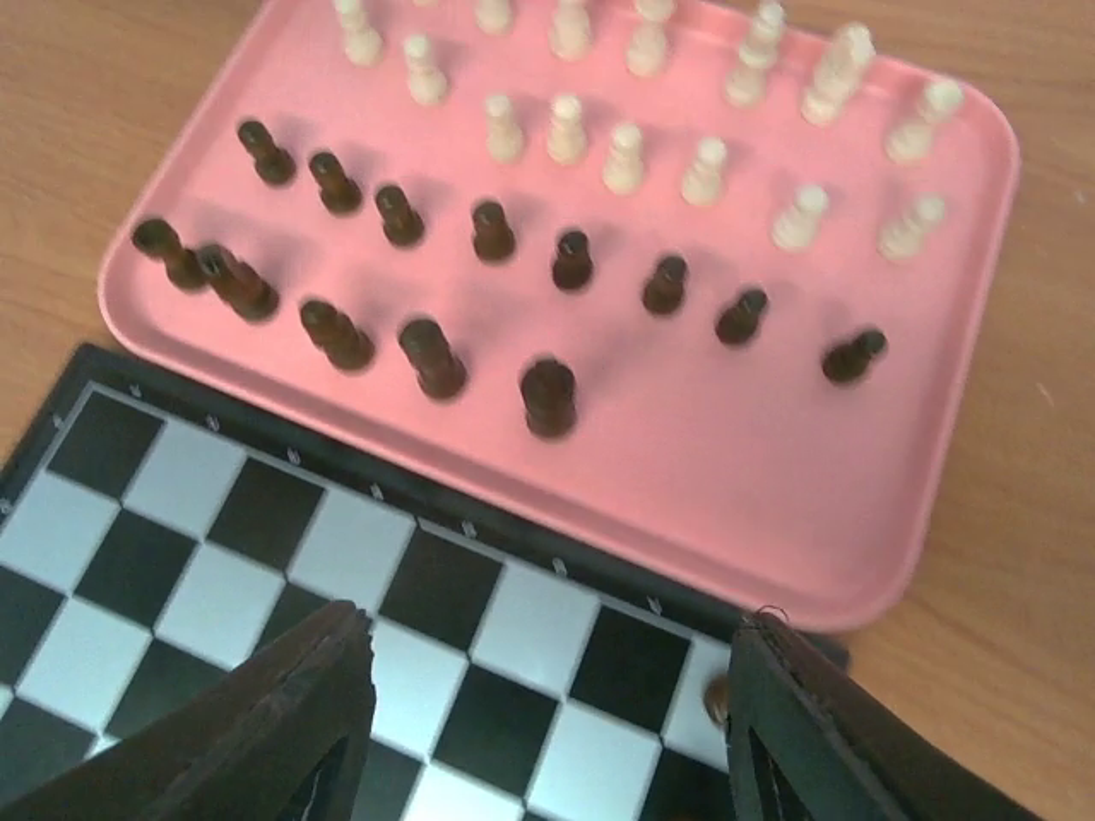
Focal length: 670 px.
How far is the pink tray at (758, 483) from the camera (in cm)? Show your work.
Physical size ≈ 30.6 cm
Edge pixels: (198, 109), (961, 384)
Size in pixels = √((961 - 198)² + (384 - 109)²) = 811 px
Distance from the camera = focal length · physical size / size in pixels = 670 · 30.6 / 811 = 25.3 cm
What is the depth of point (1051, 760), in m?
0.21
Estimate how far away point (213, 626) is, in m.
0.21
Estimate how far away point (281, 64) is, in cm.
28.4
